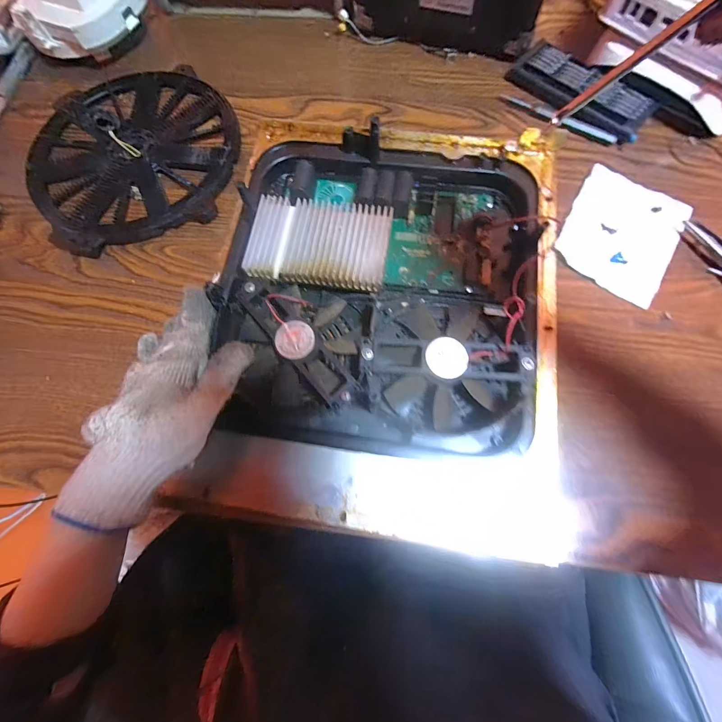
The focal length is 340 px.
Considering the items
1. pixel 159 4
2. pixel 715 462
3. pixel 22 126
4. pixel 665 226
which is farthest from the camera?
pixel 159 4

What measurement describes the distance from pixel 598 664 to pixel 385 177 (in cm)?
59.5

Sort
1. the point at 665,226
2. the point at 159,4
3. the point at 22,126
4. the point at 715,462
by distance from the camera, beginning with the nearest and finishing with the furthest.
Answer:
the point at 715,462 < the point at 665,226 < the point at 22,126 < the point at 159,4

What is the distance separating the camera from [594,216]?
1.117 feet

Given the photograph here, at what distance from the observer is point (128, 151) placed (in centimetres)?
35.9

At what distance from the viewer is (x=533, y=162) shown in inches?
14.39

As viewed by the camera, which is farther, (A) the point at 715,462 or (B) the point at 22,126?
(B) the point at 22,126

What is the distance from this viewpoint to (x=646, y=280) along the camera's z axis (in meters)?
0.32

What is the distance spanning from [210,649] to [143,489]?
0.38m

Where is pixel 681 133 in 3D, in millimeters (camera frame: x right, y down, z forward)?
(347, -247, 363)

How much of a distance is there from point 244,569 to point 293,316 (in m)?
0.42

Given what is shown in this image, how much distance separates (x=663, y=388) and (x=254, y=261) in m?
0.38

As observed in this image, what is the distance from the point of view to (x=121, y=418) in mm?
214

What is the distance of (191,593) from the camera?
0.48 m

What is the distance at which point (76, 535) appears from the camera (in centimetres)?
19.8

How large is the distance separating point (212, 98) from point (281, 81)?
84mm

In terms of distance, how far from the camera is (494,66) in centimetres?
39.7

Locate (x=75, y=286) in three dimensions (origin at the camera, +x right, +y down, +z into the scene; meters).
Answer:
(-0.276, -0.072, 0.324)

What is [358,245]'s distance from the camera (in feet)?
0.97

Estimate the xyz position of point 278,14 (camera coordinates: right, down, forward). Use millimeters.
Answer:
(-107, -449, 435)

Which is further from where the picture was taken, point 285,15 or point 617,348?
point 285,15

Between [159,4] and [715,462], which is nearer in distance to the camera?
[715,462]

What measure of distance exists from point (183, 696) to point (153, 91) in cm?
71.6
